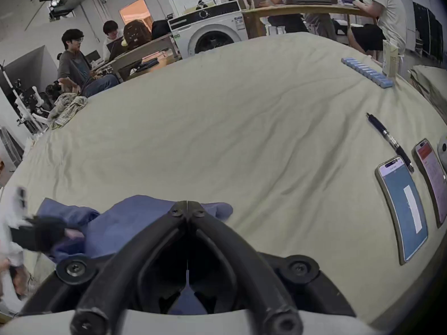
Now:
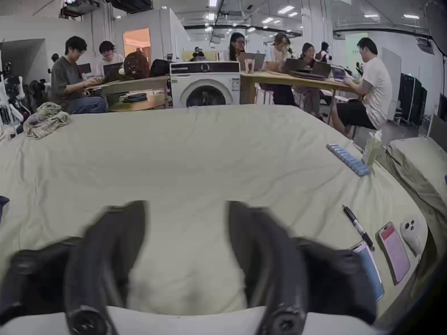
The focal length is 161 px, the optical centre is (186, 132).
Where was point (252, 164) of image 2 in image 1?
[258, 83]
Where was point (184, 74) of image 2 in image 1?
[185, 26]
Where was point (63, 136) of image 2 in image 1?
[84, 116]
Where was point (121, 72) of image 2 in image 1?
[123, 44]
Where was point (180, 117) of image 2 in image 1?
[187, 64]
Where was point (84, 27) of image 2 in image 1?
[78, 20]
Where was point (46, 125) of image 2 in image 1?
[66, 113]
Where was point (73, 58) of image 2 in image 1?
[75, 48]
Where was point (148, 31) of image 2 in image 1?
[144, 1]
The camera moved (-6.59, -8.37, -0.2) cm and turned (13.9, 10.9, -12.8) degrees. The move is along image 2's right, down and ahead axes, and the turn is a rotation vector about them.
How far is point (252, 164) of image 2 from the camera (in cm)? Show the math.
Match in image 1: (258, 83)
Lens distortion: too large to triangulate
Estimated depth ≈ 42.8 cm
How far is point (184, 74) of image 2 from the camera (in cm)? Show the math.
Match in image 1: (185, 26)
Lens distortion: too large to triangulate
Estimated depth ≈ 128.1 cm
